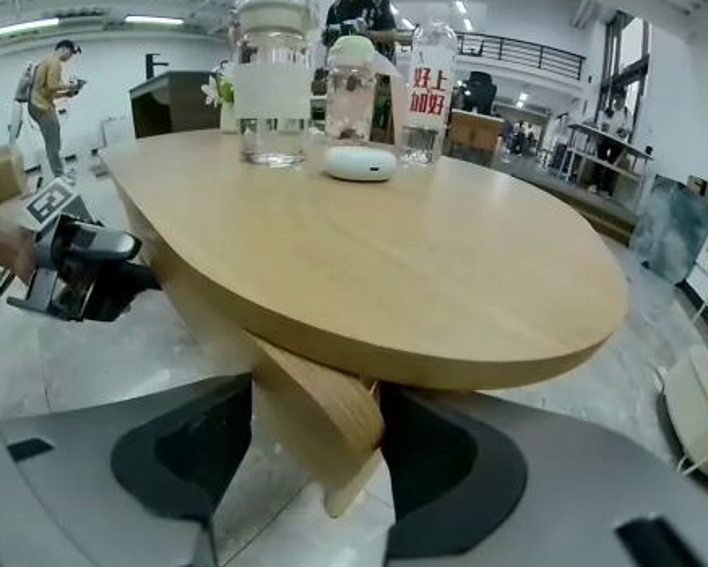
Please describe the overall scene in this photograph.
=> A wooden table with a rounded edge holds several transparent bottles and a small rounded device, with the dark and grey jaws of a gripper in the foreground. Another gripper-like device is visible at the left beside the table. Behind it is a large indoor space with several people, furniture and an upper level with a railing.
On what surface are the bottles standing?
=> A light wooden table
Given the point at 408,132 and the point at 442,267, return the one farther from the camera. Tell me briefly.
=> The point at 408,132, I'd say.
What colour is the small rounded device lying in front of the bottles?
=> The small rounded device is white.
